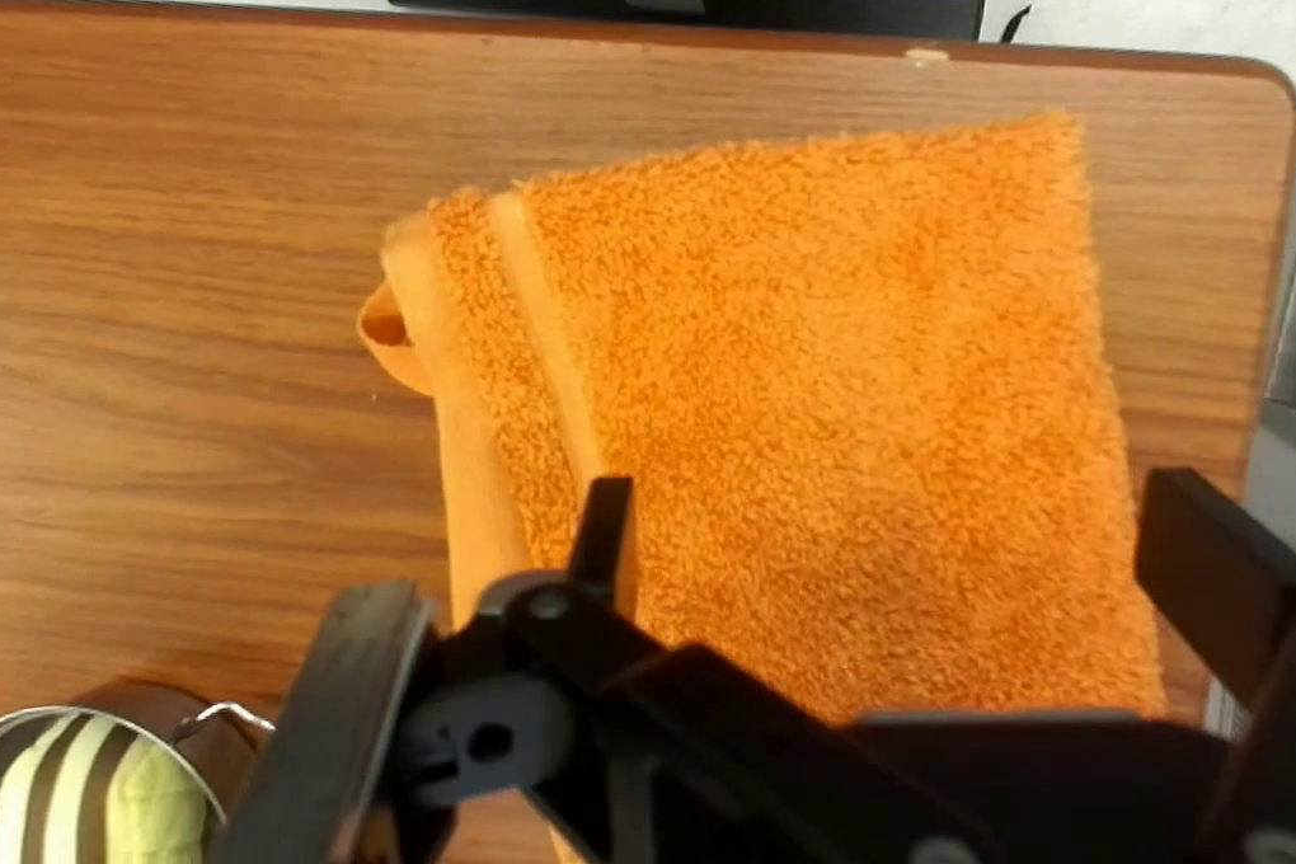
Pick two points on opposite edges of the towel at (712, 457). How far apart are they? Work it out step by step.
Actual size ≈ 18.5 cm
Edges: (444, 491), (1117, 406)
Size in the image = √((1117 - 444)² + (491 - 406)²) = 678 px
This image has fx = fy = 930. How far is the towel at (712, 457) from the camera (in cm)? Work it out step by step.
Distance from the camera = focal length × actual size / size in the image = 930 × 18.5 / 678 = 25.4 cm
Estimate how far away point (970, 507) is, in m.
0.256
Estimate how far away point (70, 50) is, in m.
0.280
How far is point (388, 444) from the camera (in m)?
0.288
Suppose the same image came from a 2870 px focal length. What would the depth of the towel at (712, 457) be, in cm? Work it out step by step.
Distance from the camera = focal length × actual size / size in the image = 2870 × 18.5 / 678 = 78.3 cm
